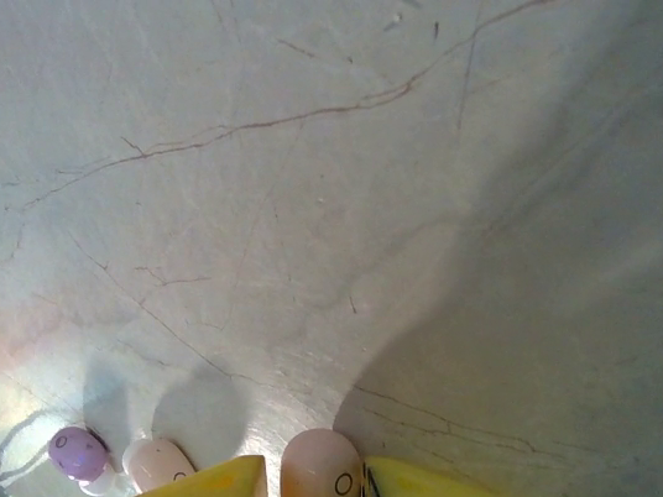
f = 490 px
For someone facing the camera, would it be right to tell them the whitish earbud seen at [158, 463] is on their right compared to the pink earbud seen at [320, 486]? yes
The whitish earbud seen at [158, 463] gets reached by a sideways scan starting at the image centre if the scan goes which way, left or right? left
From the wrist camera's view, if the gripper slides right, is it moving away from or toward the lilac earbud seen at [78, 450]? away from
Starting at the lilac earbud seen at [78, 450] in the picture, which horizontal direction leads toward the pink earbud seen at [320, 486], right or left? right
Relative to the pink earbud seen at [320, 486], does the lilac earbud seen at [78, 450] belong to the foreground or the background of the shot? the background
